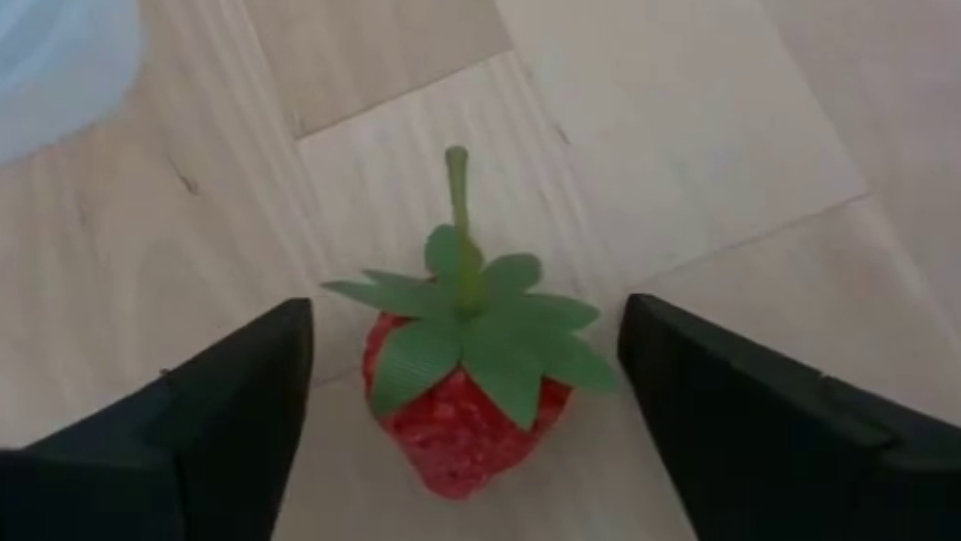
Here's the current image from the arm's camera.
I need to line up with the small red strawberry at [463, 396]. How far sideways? 3 mm left
